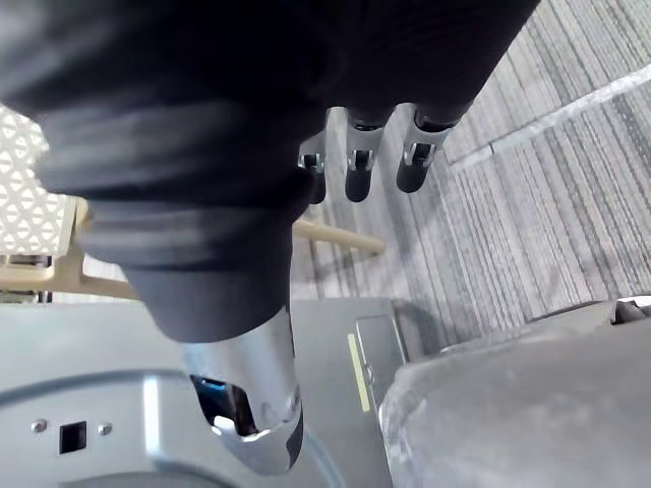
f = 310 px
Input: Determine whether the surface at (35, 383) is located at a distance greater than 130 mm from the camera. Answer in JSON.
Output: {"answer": true}
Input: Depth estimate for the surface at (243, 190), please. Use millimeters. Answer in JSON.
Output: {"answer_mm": 47}
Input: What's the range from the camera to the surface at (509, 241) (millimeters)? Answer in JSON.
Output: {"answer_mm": 413}
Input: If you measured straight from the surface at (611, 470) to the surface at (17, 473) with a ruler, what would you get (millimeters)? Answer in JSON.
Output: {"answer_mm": 305}
